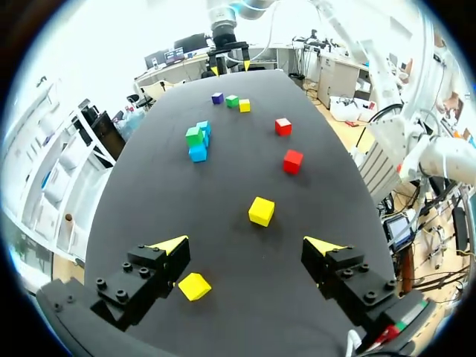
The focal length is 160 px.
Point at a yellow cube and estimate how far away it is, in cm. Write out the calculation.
Pixel: (262, 210)
Opposite edges: (256, 222), (265, 199)
Apparent size = sqrt((265 - 256)**2 + (222 - 199)**2) = 25 px
Real size ~ 3.7 cm
Distance = focal length * real size / apparent size = 160 * 3.7 / 25 = 23.7 cm
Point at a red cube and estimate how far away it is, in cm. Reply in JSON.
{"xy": [293, 159], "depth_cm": 27.7}
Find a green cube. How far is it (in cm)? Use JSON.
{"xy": [194, 137], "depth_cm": 30.7}
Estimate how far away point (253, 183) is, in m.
0.292
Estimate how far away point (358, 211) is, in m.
0.231
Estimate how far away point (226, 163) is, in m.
0.329
